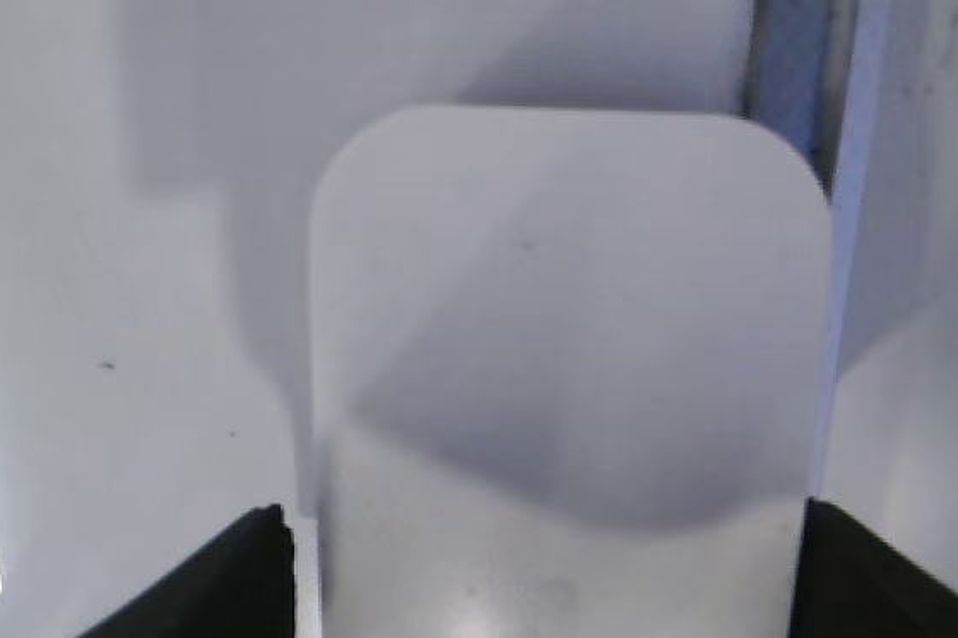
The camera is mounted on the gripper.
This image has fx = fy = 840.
What vertical correction in the tool frame aligns the tool tip with the white eraser at pixel (567, 342) in centimetres? Count down as positive.
-3.5
lateral delta fingertips to the white eraser at pixel (567, 342)
Answer in centimetres. Count left as positive.
-0.4
Fingertips to the frame strip at pixel (787, 52), what's the distance in centimetres?
7.9
